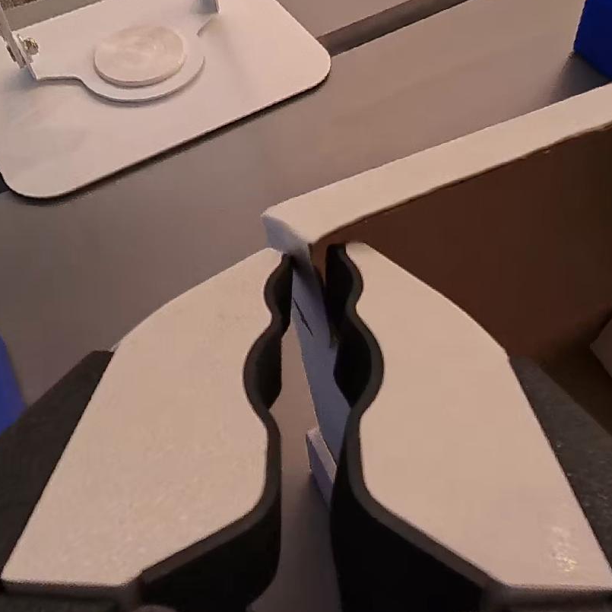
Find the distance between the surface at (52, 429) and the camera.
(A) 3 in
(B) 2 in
(A) 3 in
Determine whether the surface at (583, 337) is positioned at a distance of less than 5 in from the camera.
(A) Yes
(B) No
(B) No
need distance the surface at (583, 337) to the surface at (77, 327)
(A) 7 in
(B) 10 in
(B) 10 in
